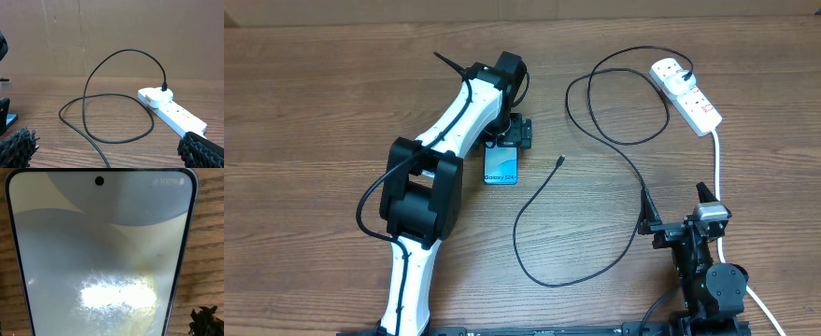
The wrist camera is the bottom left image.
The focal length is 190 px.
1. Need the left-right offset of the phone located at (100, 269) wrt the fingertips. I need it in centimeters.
right 0.5 centimeters
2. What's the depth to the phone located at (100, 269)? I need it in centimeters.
8.8 centimeters
